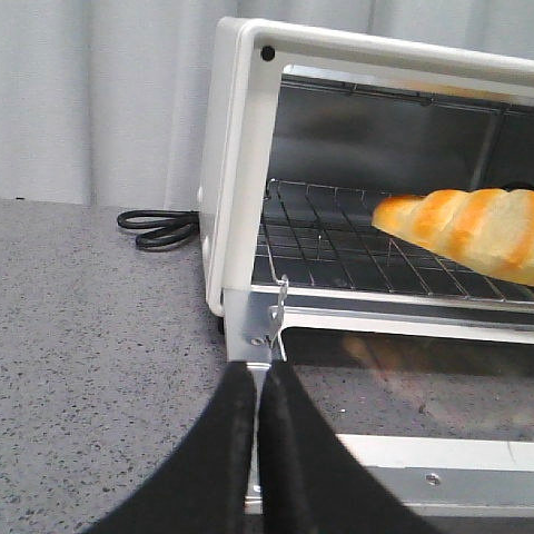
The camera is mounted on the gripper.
| Euclidean distance to the bread from fingertips | 0.258 m. |
